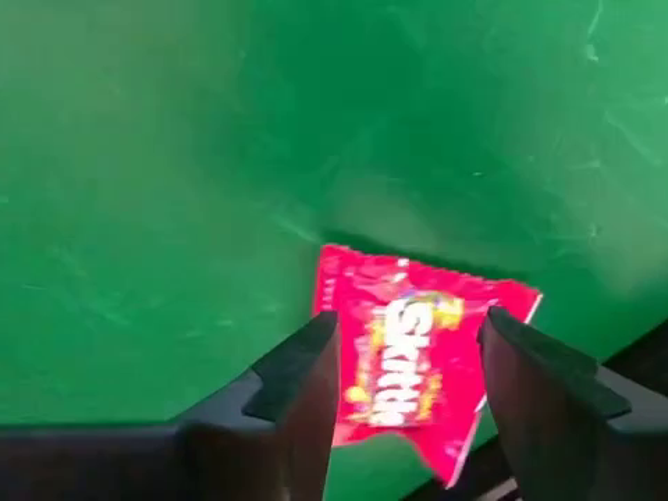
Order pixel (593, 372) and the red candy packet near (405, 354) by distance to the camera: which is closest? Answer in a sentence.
In the comparison between pixel (593, 372) and the red candy packet near (405, 354), the closer to the camera is pixel (593, 372).
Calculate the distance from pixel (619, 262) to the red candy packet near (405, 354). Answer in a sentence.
In the real scene, pixel (619, 262) and the red candy packet near (405, 354) are separated by 7.7 centimetres, point to point.
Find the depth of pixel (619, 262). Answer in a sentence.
The estimated depth of pixel (619, 262) from the camera is 13.9 centimetres.
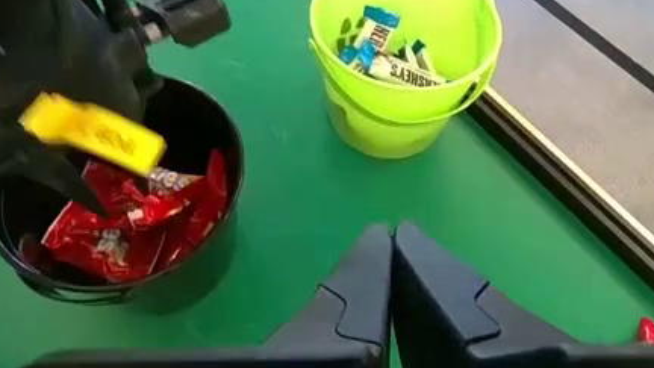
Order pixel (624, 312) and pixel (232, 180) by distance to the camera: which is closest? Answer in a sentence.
In the comparison between pixel (624, 312) and pixel (232, 180), the closer to the camera is pixel (232, 180).
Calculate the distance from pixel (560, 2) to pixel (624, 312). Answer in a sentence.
In the real scene, pixel (560, 2) and pixel (624, 312) are separated by 181.9 centimetres, point to point.
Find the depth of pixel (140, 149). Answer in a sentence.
The estimated depth of pixel (140, 149) from the camera is 21.1 centimetres.
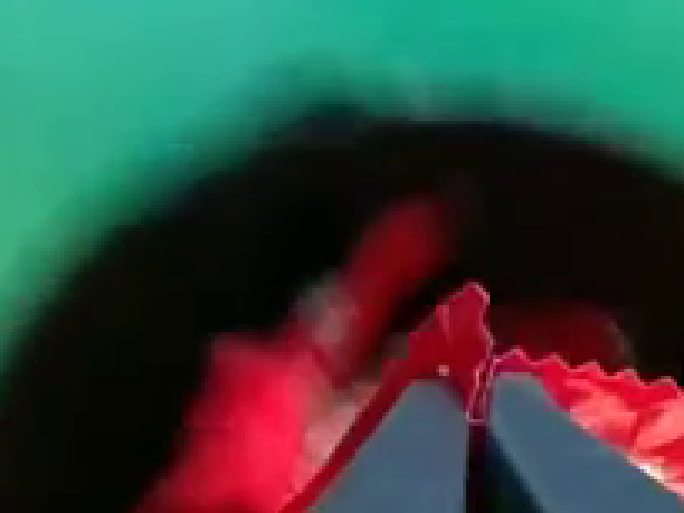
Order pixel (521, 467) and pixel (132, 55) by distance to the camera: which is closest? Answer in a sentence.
In the comparison between pixel (521, 467) and pixel (132, 55), the closer to the camera is pixel (521, 467).
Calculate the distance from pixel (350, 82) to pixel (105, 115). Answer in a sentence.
In the real scene, pixel (350, 82) and pixel (105, 115) are separated by 7.0 centimetres, point to point.
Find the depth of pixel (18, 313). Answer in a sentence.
The estimated depth of pixel (18, 313) from the camera is 29.2 centimetres.
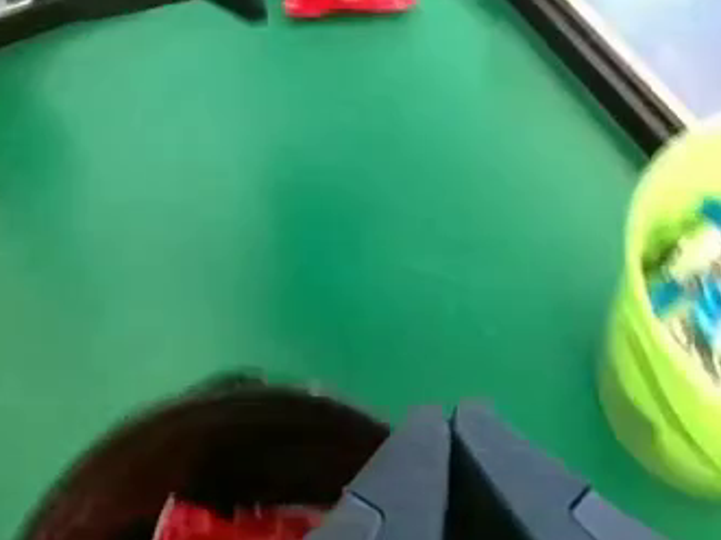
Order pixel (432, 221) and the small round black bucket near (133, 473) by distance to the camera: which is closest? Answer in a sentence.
In the comparison between pixel (432, 221) and the small round black bucket near (133, 473), the closer to the camera is the small round black bucket near (133, 473).
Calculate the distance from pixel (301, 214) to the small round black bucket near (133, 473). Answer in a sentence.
In the real scene, pixel (301, 214) and the small round black bucket near (133, 473) are separated by 19.7 centimetres, point to point.
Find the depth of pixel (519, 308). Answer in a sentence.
The estimated depth of pixel (519, 308) from the camera is 36.7 centimetres.
